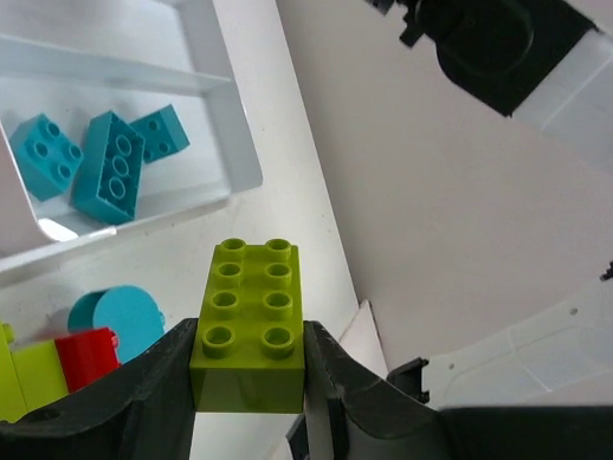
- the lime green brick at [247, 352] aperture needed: 3.1cm.
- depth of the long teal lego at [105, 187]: 27.5cm.
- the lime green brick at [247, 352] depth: 12.7cm.
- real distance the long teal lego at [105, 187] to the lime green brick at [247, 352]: 19.1cm.
